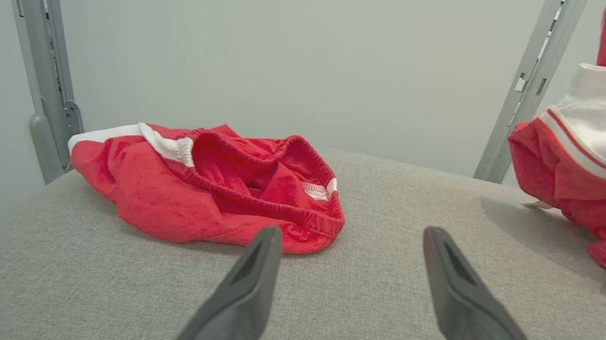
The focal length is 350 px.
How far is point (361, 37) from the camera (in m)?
0.72
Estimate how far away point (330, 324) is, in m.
0.25
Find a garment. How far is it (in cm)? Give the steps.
Pixel: (200, 185)
Endpoints: (201, 240), (211, 129)
Size in pixels = √((211 - 201)² + (240 - 129)²) = 111 px
True size ≈ 9.3 cm
Distance from the camera = focal length · true size / size in pixels = 350 · 9.3 / 111 = 29.3 cm
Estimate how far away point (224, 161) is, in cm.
31.6
